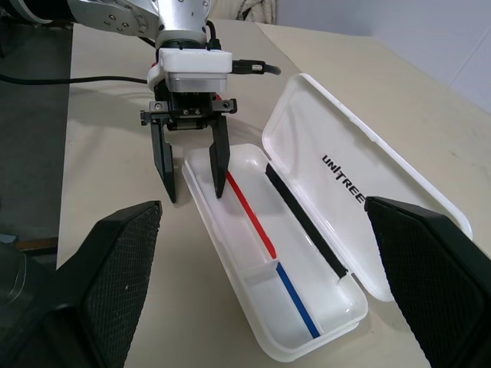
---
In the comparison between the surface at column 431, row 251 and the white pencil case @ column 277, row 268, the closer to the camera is the surface at column 431, row 251.
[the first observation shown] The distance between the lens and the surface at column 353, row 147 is 25.2 centimeters.
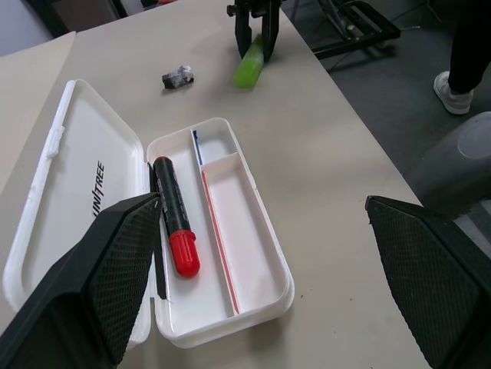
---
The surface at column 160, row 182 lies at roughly 25.6 centimeters from the camera.
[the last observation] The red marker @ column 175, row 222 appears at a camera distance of 22.4 centimeters.
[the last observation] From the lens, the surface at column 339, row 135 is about 26.8 centimeters away.
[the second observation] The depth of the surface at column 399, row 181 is 22.6 centimeters.
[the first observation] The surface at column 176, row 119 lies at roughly 28.1 centimeters from the camera.
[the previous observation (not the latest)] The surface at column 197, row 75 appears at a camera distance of 22.1 centimeters.
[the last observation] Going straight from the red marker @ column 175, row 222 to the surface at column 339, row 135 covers 15.9 centimeters.
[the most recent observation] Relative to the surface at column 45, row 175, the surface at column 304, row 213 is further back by 6.7 centimeters.
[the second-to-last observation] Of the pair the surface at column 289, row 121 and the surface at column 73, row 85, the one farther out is the surface at column 73, row 85.
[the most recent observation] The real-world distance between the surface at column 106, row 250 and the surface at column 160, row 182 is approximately 19.7 centimeters.
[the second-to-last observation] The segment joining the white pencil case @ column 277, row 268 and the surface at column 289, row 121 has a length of 14.9 centimeters.
